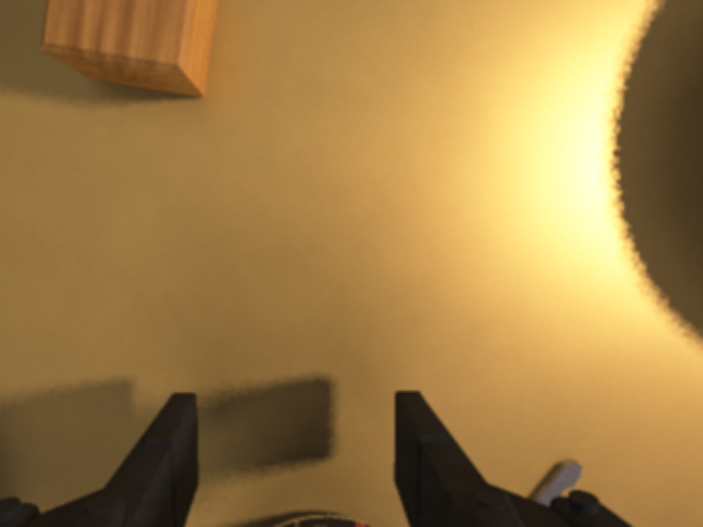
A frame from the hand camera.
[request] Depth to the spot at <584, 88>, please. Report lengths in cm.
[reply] 16
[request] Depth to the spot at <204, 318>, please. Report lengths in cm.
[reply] 15
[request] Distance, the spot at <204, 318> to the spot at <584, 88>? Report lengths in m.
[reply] 0.13
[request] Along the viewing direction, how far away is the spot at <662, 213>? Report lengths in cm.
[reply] 17
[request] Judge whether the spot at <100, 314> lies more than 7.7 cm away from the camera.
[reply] yes
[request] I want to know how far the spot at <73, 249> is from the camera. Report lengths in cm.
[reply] 15
